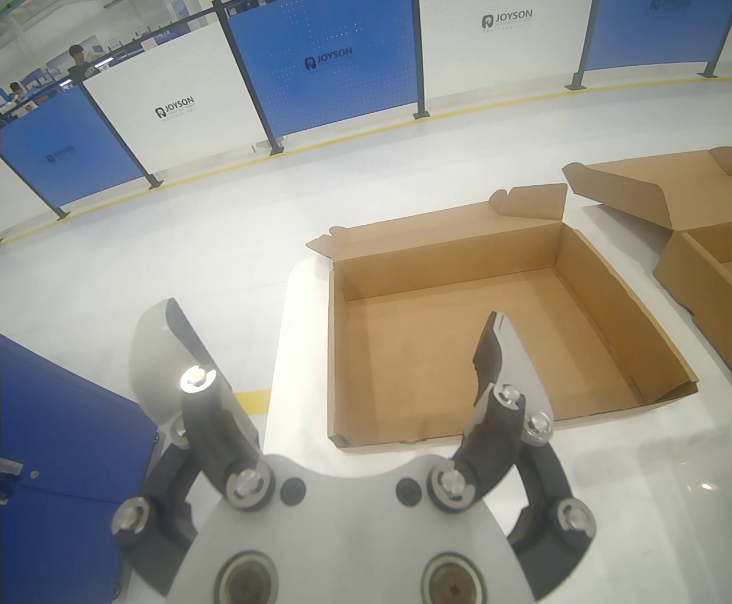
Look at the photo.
How far is the surface at (66, 144) from where the picture was taken in cm? Answer: 267
does the camera sit more than 450 cm from the surface at (506, 151)
Return a boolean. Answer: false
I wonder if the surface at (242, 224) is further away from the camera than the surface at (142, 308). Return a boolean. Answer: true
Give the 3D distance separating the surface at (277, 282) and the surface at (142, 308). Use cm. Answer: 93
Estimate how far from the lens the surface at (107, 391) is. Use cm. Answer: 89
